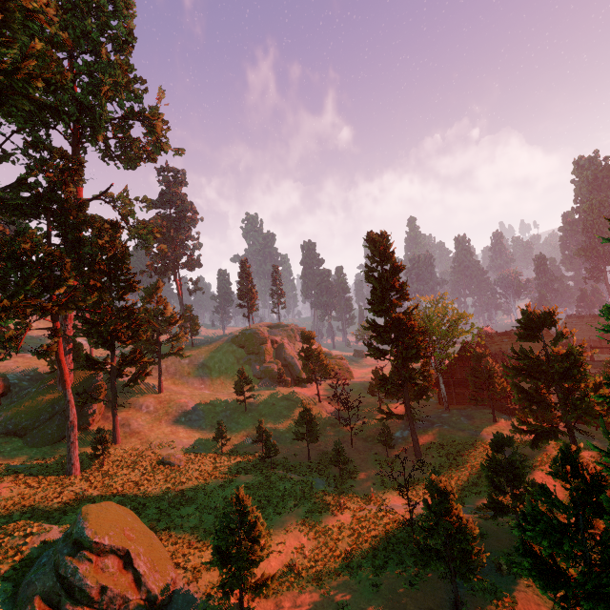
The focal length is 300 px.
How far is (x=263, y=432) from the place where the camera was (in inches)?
1409

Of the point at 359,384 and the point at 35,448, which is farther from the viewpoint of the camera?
the point at 359,384

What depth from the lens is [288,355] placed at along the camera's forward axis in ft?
197

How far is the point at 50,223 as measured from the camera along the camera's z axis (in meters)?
28.0

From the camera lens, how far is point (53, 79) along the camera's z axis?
2772 cm

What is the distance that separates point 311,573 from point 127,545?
10260 mm

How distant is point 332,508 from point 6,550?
19564 millimetres

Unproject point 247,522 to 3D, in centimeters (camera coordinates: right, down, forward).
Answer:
(-300, 1132, 1585)

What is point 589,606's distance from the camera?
9852 millimetres

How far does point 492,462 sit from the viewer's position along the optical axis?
61.6 ft

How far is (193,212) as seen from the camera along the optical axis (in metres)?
76.2

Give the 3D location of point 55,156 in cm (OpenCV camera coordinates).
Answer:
(-2219, -1320, 2716)

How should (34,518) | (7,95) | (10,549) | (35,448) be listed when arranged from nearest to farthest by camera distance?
(10,549) < (34,518) < (7,95) < (35,448)

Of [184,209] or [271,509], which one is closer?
[271,509]

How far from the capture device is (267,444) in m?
30.2

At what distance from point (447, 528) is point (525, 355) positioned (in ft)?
50.3

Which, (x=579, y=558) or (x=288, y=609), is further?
(x=288, y=609)

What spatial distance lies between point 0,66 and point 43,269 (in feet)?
47.1

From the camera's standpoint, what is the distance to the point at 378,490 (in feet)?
91.2

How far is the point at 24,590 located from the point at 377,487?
80.7 ft

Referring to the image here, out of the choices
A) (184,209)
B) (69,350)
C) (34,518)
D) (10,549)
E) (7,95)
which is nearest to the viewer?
(10,549)

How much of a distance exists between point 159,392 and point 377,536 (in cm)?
3582

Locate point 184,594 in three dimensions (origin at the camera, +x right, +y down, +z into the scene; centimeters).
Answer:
(-621, 1489, 1570)
